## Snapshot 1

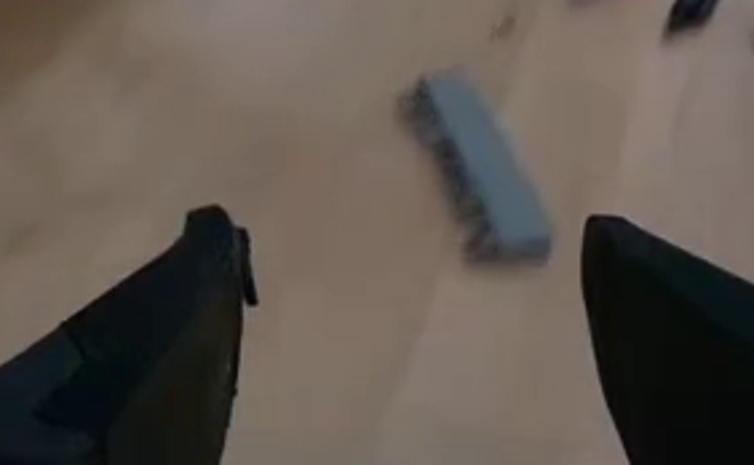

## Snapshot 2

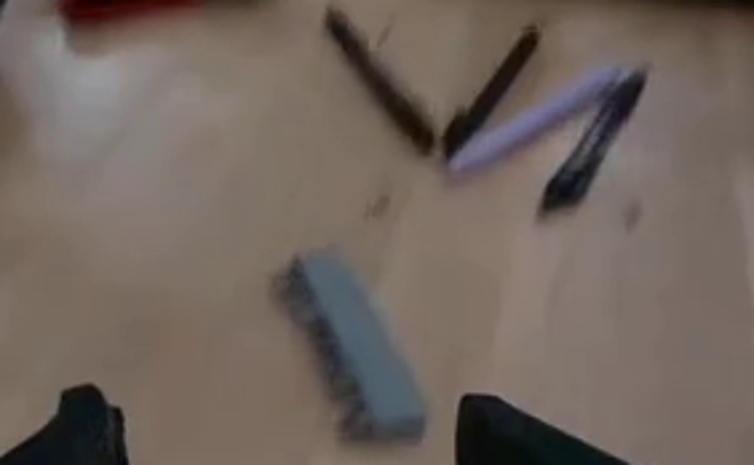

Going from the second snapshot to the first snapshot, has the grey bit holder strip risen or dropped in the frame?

risen

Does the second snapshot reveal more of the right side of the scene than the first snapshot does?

yes

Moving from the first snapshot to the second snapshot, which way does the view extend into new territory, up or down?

up

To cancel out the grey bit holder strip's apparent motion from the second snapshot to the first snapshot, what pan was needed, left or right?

right

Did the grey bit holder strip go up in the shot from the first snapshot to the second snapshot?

no

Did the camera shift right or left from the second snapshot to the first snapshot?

left

